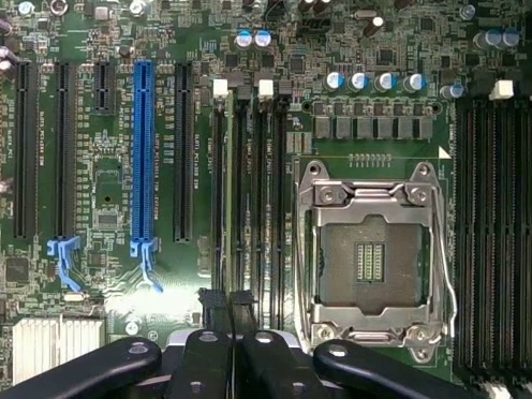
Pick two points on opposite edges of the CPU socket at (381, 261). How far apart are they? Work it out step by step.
Real size ≈ 7.7 cm
Opposite edges: (293, 260), (447, 263)
Size in the image = √((447 - 293)² + (263 - 260)²) = 154 px
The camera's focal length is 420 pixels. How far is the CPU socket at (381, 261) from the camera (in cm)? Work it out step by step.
Depth = focal length × real size / size in the image = 420 × 7.7 / 154 = 21.0 cm
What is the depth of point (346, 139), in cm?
21.7
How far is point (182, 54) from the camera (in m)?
0.220
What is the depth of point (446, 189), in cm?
21.6
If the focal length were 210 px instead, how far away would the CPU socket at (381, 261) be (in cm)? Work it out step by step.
Depth = focal length × real size / size in the image = 210 × 7.7 / 154 = 10.5 cm
